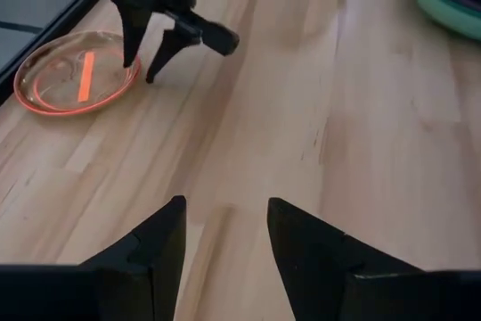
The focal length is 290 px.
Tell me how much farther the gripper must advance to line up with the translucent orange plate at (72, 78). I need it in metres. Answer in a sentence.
Counting only the direction the gripper points, the translucent orange plate at (72, 78) is ahead of the jaw tips by 0.281 metres.
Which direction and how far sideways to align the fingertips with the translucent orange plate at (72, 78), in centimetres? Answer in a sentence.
Laterally, the translucent orange plate at (72, 78) lies away from the gripper tips by 18.0 centimetres to the left.
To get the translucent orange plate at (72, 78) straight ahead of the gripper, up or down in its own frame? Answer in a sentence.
To aim directly at the translucent orange plate at (72, 78), the end effector must shift, in its own frame, up.
